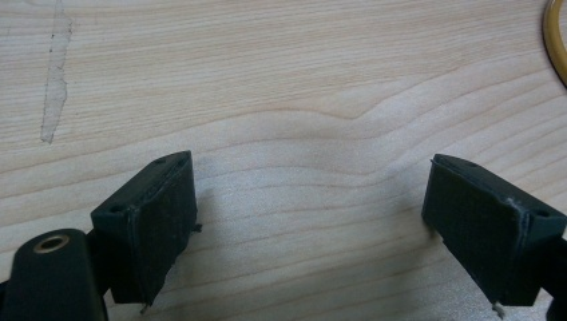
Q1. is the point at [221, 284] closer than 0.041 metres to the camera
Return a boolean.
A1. False

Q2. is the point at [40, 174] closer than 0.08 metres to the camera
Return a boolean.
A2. False

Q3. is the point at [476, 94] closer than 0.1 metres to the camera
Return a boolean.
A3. False

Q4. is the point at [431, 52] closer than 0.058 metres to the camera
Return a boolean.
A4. False

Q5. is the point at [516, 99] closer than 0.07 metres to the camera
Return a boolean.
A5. False

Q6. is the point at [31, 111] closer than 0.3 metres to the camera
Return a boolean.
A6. True

